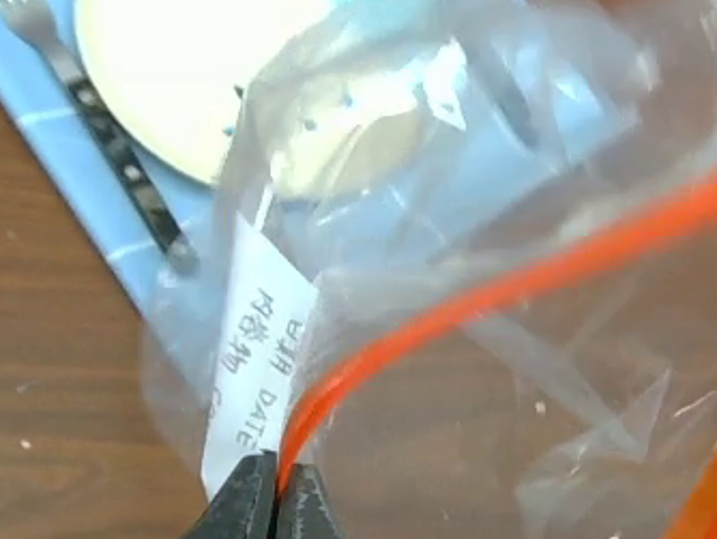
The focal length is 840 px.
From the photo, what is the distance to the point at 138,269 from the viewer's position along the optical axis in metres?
0.403

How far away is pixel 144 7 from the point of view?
45.2 cm

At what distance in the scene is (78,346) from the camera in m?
0.390

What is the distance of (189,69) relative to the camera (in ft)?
1.463

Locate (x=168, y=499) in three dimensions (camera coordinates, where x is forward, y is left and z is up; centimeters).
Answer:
(37.5, 8.8, -10.6)

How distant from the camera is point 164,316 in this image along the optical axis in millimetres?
397

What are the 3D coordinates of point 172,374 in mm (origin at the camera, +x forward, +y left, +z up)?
(392, 88, -50)

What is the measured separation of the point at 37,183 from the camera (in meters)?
0.415

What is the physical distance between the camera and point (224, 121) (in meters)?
0.440

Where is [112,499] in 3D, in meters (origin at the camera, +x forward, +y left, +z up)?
(0.369, 0.112, -0.105)

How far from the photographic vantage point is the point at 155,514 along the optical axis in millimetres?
372

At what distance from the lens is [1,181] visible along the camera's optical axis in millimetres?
411
